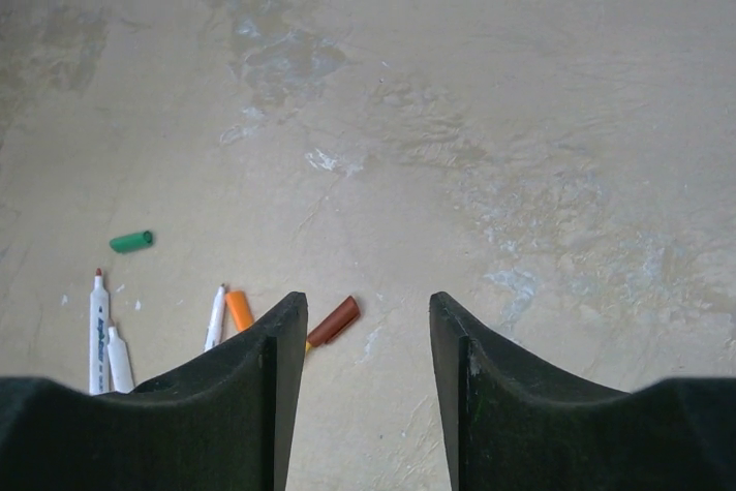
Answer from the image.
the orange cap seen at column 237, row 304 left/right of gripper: left
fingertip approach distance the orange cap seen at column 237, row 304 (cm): 9.0
